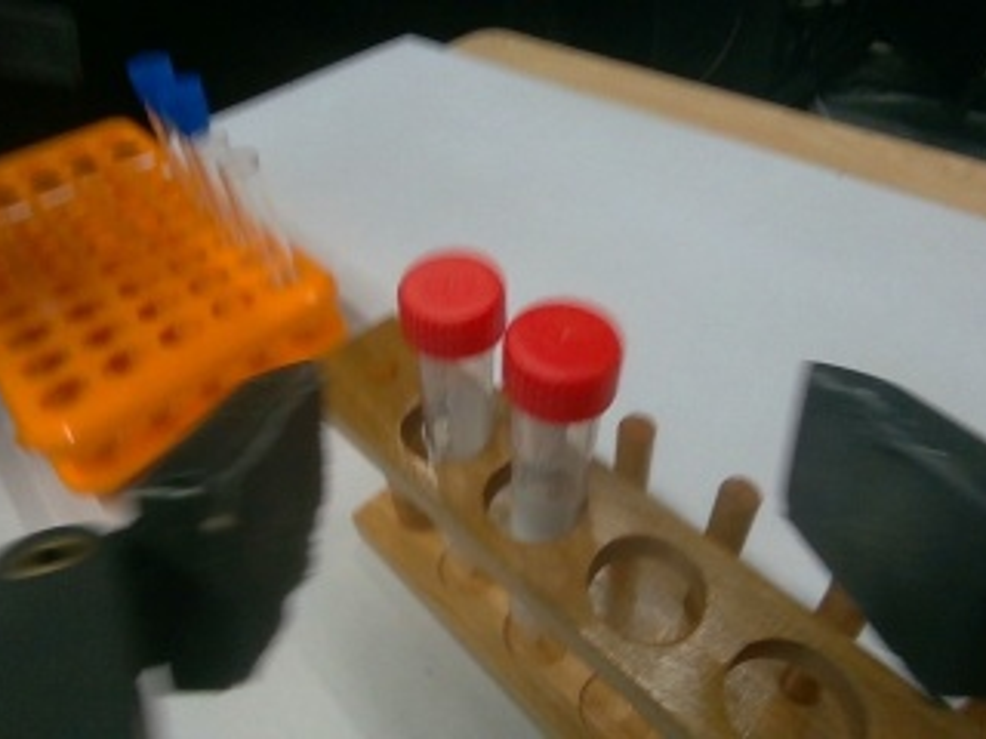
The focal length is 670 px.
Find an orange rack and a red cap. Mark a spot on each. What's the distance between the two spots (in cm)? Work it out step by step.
Orange rack: pixel (124, 315), depth ~ 26.7 cm
Red cap: pixel (559, 343), depth ~ 11.3 cm
Difference across the image ~ 15.9 cm
Depth difference = 26.7 - 11.3 = 15.4 cm
Total distance = sqrt(difference across the image**2 + depth difference**2) = sqrt(15.9**2 + 15.4**2) = 22.1 cm
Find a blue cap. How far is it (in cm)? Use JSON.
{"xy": [189, 106], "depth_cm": 25.7}
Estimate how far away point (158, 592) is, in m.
0.07
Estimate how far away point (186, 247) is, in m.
0.30
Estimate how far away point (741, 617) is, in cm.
12.4
